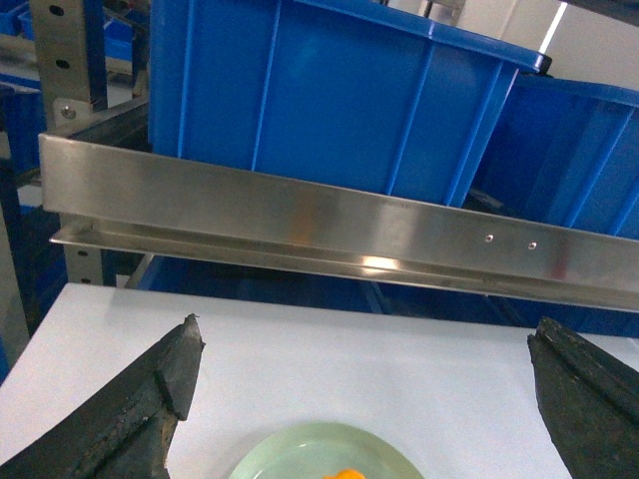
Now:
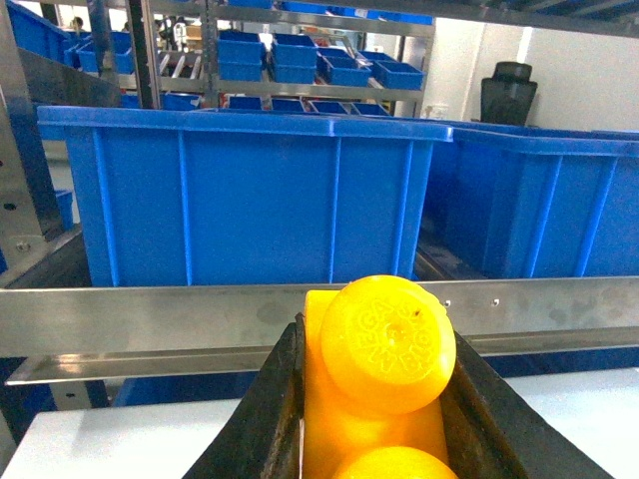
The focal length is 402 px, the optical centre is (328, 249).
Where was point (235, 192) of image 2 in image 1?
[318, 80]
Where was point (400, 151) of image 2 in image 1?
[485, 73]
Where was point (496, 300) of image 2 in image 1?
[534, 244]
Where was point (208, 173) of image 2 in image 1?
[296, 54]
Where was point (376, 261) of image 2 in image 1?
[433, 187]
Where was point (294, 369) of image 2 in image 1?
on the gripper
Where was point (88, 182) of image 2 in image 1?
[172, 38]
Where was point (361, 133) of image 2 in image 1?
[457, 42]
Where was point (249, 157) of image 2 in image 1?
[341, 45]
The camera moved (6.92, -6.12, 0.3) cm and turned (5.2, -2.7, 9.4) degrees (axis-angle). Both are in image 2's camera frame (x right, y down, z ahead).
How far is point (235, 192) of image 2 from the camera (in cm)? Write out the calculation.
In image 1: (318, 80)
Lens distortion: small
With the camera's turn undone = (318, 80) rotated by (-5.2, 2.7, -9.4) degrees = (313, 124)
Shift in x = 313 - 235 = 78 px
Pixels from centre = 313 - 328 = -15 px
Depth = (focal length * move right - pixels from centre * move ahead) / shift = (402 * 6.92 - (-15) * 0.3) / 78 = (2781.84 - (-4.5)) / 78 = 2786.34 / 78 = 35.7 cm
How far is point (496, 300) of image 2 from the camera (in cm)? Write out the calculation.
In image 1: (534, 244)
Lens distortion: small
With the camera's turn undone = (534, 244) rotated by (-5.2, 2.7, -9.4) degrees = (558, 245)
Shift in x = 558 - 496 = 62 px
Pixels from centre = 558 - 328 = 230 px
Depth = (focal length * move right - pixels from centre * move ahead) / shift = (402 * 6.92 - 230 * 0.3) / 62 = (2781.84 - 69) / 62 = 2712.84 / 62 = 43.8 cm
